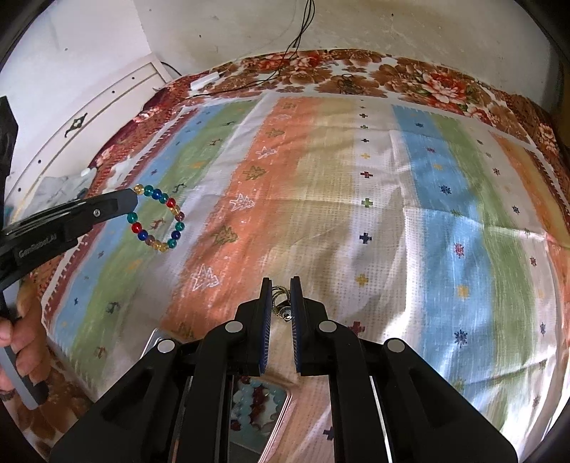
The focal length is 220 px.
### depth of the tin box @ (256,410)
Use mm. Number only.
165

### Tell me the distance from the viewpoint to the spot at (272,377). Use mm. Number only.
190

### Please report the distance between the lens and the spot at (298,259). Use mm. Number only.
268

